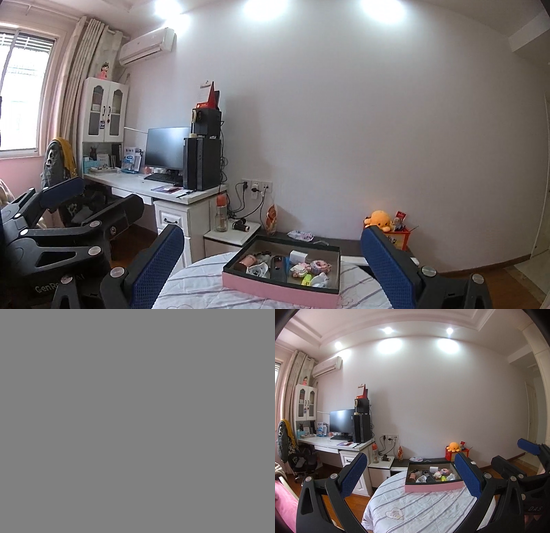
Input: I'd like the distance from the camera to point 498,444. A rough figure will do.
Output: 1.5 meters
Input: I'd like the distance from the camera to the white desk located at 322,441. A rough figure will do.
Output: 1.2 meters
Input: I'd like the distance from the camera to the white charger located at 433,468. A rough figure will do.
Output: 0.6 meters
